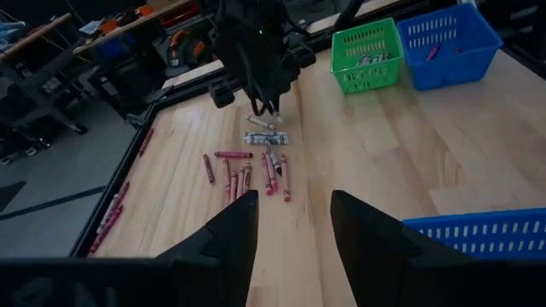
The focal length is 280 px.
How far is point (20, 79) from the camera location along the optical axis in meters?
2.821

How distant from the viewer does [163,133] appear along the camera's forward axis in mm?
653

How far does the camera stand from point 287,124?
1.639 feet

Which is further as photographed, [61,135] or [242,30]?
[61,135]

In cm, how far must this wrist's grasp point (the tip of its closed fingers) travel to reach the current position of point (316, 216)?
25.1

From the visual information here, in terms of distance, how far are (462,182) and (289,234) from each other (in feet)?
0.686

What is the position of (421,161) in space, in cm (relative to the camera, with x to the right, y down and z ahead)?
(18.5, 0.7, 34.7)

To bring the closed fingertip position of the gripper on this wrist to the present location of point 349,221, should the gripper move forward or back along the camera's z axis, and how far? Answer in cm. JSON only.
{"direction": "back", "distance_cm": 2.2}

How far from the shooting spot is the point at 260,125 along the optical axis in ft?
1.738

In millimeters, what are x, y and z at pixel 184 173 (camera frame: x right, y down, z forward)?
(-167, 33, 514)

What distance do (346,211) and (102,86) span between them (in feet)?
10.746

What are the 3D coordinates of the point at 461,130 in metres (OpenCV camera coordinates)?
(0.243, -0.034, 0.357)

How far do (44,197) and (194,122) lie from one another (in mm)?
2667

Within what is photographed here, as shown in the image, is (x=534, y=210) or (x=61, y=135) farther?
(x=61, y=135)

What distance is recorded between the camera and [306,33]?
662 millimetres

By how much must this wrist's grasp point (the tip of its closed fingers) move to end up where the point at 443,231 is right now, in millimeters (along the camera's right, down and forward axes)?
(138, 48, 132)

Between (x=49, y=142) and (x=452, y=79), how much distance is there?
4.248 meters

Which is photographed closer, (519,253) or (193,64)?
(519,253)

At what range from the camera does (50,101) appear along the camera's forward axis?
10.198 feet

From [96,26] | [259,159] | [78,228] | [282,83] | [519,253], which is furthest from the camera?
[96,26]

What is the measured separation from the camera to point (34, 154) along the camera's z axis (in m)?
3.298

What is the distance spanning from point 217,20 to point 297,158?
22.2cm

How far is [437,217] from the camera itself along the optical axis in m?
0.238

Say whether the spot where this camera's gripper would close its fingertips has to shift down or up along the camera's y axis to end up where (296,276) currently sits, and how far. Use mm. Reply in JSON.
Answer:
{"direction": "down", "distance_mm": 115}

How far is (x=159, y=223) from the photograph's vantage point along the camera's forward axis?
446 millimetres

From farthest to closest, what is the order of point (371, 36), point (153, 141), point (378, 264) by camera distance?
point (153, 141) > point (371, 36) > point (378, 264)

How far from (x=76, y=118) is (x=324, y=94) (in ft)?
13.522
